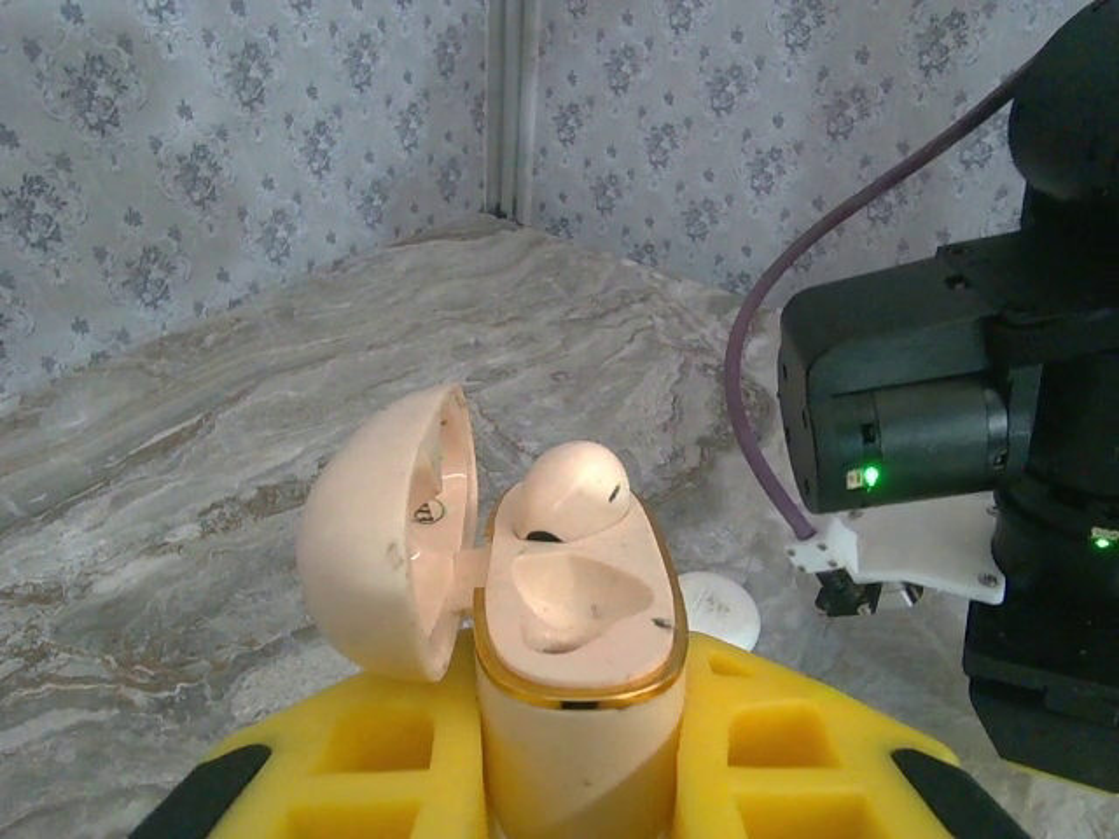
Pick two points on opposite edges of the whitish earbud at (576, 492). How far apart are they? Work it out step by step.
Physical span ≈ 1.4 cm
Endpoints: (521, 492), (630, 492)
Span in pixels = 630 − 521 = 109 px
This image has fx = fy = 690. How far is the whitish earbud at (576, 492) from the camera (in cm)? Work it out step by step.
Distance from the camera = focal length × physical span ÷ span in pixels = 690 × 1.4 ÷ 109 = 8.9 cm
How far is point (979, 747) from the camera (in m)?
0.299
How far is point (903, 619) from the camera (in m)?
0.354
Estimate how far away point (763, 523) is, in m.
0.404
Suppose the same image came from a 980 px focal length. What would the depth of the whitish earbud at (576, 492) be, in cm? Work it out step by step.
Distance from the camera = focal length × physical span ÷ span in pixels = 980 × 1.4 ÷ 109 = 12.6 cm
